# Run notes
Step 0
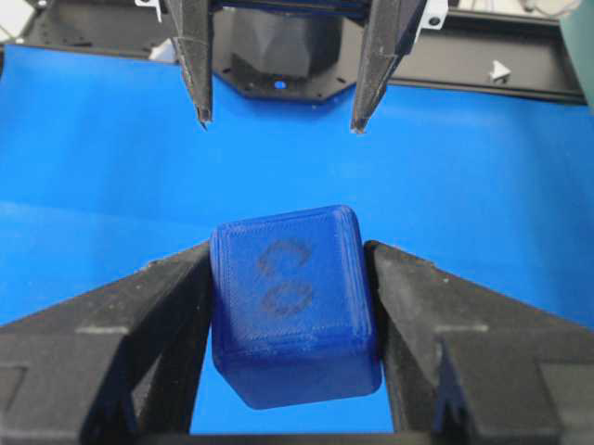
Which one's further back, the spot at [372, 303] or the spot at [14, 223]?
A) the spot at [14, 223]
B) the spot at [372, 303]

A)

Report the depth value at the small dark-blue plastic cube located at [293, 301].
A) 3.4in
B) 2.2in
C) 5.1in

C)

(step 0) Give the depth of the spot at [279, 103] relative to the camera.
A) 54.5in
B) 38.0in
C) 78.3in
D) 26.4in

D)

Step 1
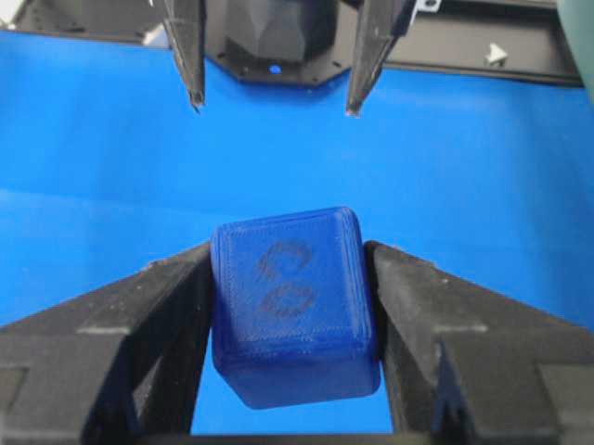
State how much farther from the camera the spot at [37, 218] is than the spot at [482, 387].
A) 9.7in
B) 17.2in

B)

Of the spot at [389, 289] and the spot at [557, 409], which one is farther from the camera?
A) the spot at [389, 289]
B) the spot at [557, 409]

A)

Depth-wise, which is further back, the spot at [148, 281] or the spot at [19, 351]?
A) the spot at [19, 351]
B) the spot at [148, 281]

B)

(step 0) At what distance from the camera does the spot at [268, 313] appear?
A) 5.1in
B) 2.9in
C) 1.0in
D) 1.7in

A)

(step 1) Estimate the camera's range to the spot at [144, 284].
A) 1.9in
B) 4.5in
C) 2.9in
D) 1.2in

B)

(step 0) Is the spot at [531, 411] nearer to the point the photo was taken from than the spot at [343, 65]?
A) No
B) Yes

B)

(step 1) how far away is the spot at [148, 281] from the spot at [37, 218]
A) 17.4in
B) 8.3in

A)

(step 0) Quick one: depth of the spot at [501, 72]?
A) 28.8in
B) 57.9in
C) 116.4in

A)

